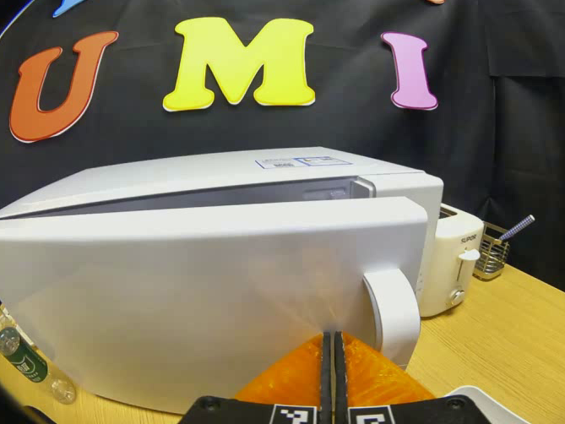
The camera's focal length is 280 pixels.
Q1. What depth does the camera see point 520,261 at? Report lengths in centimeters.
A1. Roughly 68.3 cm.

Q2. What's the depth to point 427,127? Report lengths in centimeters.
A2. Roughly 67.7 cm.

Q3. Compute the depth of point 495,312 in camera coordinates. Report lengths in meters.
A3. Roughly 0.292 m.

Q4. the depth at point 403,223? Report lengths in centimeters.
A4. Roughly 12.3 cm.

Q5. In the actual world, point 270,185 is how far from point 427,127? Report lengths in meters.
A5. Roughly 0.711 m.

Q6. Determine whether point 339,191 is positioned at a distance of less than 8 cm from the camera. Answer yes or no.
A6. No.

